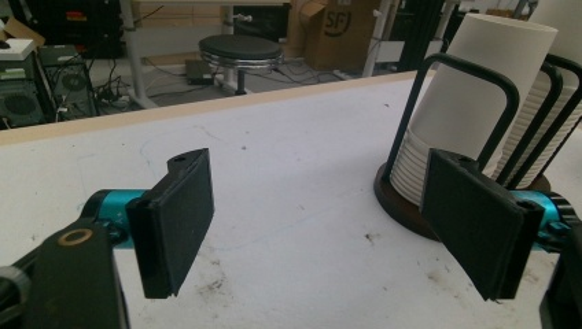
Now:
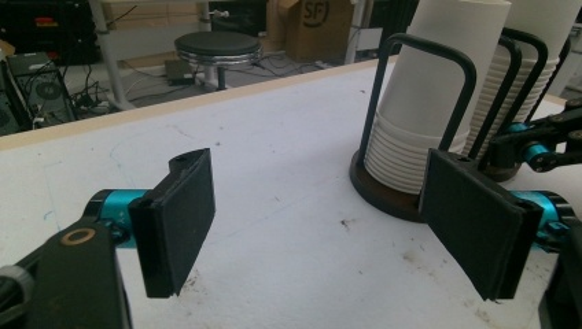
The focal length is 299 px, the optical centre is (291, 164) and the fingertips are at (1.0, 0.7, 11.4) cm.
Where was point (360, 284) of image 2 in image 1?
[385, 301]
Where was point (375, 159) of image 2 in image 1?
[402, 175]
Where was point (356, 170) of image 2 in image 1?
[381, 185]
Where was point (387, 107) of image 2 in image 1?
[419, 124]
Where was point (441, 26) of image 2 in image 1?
[483, 48]
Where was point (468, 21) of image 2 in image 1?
[512, 45]
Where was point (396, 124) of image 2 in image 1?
[427, 141]
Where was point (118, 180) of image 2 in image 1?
[147, 176]
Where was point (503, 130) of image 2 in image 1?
[535, 155]
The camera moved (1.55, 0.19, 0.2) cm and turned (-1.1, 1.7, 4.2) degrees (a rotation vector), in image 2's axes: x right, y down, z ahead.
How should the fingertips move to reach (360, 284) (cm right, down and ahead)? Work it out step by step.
In image 1: (385, 301)
Lens distortion: small
Corrected for the turn = (385, 301) rotated by (1.1, -1.7, -4.2) degrees = (384, 286)
Parallax in x = 384 - 360 = 24 px
Pixels from centre = 384 - 291 = 93 px
Depth = (focal length × move right - pixels from centre × move ahead) / parallax = (299 × 1.55 - 93 × 0.2) / 24 = (463.45 - 18.6) / 24 = 444.85 / 24 = 18.5 cm
Right of the camera = (x - centre x) × depth / focal length = (360 - 291) × 18.5 / 299 = 4.3 cm
Down from the camera = (y - centre y) × depth / focal length = (284 - 164) × 18.5 / 299 = 7.4 cm
From the fingertips = (right, down, depth) - fingertips = (4.3, 7.4, 18.5) - (1.0, 0.7, 11.4) = (3.3, 6.7, 7.1) cm
Would closing now pinch that exact spot? no
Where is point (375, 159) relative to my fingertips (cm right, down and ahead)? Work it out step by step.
In image 1: (402, 175)
Lens distortion: small
Corrected for the turn = (402, 175) rotated by (1.1, -1.7, -4.2) degrees = (392, 161)
Parallax in x = 392 - 375 = 17 px
Pixels from centre = 392 - 291 = 101 px
Depth = (focal length × move right - pixels from centre × move ahead) / parallax = (299 × 1.55 - 101 × 0.2) / 17 = (463.45 - 20.2) / 17 = 443.25 / 17 = 26.1 cm
Right of the camera = (x - centre x) × depth / focal length = (375 - 291) × 26.1 / 299 = 7.3 cm
Down from the camera = (y - centre y) × depth / focal length = (159 - 164) × 26.1 / 299 = -0.4 cm
From the fingertips = (right, down, depth) - fingertips = (7.3, -0.4, 26.1) - (1.0, 0.7, 11.4) = (6.3, -1.1, 14.7) cm
Would closing now pinch that exact spot? no
